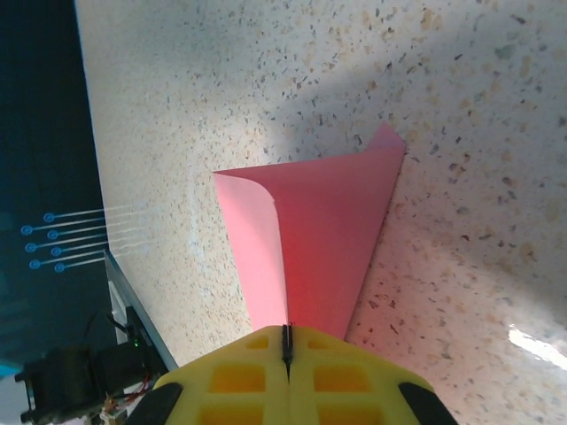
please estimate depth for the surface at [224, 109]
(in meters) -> 0.209
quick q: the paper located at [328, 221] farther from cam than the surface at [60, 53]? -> No.
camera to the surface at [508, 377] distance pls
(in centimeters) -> 10.0
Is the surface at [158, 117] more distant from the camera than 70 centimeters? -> No.
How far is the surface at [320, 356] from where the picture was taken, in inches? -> 2.9
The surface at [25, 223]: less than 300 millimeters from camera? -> No.
